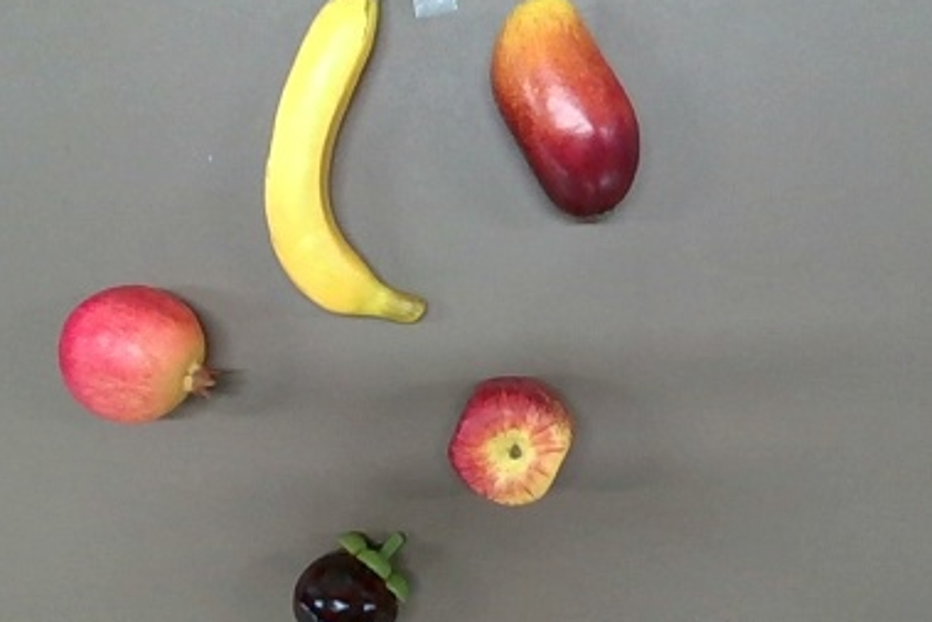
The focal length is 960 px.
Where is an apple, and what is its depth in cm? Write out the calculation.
Location: (512, 429)
Endpoints: (484, 497), (538, 381)
Apparent size = √((538 - 484)² + (497 - 381)²) = 128 px
Real size ≈ 7.0 cm
Depth = focal length · real size / apparent size = 960 · 7.0 / 128 = 52.5 cm
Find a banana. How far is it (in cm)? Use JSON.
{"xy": [315, 256], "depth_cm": 53.4}
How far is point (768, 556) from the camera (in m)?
0.580
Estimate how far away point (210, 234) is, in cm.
56.5
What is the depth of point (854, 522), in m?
0.574
